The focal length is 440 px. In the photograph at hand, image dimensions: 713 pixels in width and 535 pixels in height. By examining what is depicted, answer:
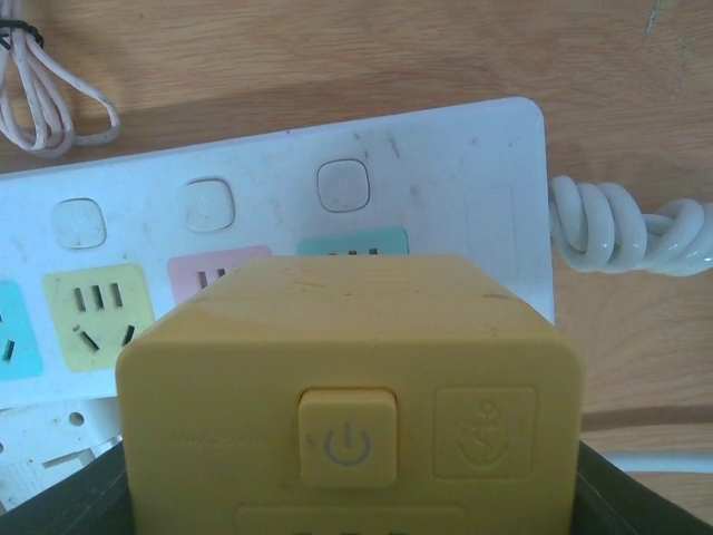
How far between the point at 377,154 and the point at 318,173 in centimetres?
1.8

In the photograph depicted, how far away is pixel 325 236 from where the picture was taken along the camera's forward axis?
0.13 meters

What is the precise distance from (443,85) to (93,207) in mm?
122

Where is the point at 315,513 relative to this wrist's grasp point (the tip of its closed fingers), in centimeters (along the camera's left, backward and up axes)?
(0.6, 3.8, 0.1)

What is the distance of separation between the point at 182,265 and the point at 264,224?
0.097 feet

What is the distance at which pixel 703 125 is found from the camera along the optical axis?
15.2cm

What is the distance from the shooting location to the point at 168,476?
56 mm

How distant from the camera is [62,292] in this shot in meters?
0.14

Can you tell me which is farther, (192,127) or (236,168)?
(192,127)

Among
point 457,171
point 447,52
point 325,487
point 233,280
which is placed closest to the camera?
point 325,487

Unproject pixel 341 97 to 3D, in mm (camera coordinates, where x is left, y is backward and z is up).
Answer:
(4, -154, 59)

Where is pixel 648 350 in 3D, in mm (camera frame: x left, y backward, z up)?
(-115, -169, -34)

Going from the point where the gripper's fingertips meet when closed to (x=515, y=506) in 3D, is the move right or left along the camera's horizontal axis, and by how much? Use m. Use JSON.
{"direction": "right", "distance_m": 0.019}

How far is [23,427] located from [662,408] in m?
0.25

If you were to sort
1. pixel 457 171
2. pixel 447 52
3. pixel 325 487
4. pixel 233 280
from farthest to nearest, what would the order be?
1. pixel 447 52
2. pixel 457 171
3. pixel 233 280
4. pixel 325 487

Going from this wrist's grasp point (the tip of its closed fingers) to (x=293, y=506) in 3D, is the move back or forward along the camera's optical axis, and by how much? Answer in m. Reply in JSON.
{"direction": "back", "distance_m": 0.038}

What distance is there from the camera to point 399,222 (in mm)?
132

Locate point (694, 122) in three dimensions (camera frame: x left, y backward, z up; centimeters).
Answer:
(-12.0, -15.2, 5.0)

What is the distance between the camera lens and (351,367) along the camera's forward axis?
5.4cm

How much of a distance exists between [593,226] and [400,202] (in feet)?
0.20

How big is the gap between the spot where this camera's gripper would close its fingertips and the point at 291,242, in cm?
6.0

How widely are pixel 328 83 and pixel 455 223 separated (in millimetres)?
68

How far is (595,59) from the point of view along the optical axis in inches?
5.87

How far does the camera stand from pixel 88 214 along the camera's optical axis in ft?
0.44

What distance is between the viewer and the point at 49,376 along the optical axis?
145 millimetres

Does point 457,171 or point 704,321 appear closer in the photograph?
point 457,171
